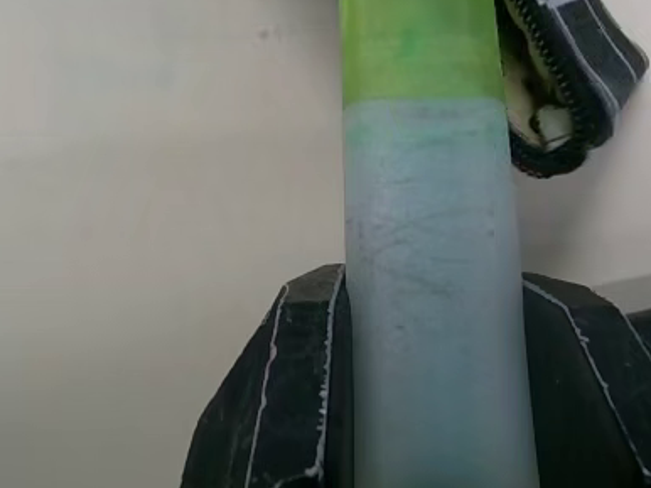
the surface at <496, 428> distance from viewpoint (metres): 0.077
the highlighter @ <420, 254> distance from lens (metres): 0.083
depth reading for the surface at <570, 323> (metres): 0.074
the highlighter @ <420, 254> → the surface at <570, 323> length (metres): 0.020
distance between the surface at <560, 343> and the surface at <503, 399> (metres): 0.010
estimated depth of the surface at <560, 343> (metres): 0.075
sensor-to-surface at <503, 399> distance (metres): 0.079
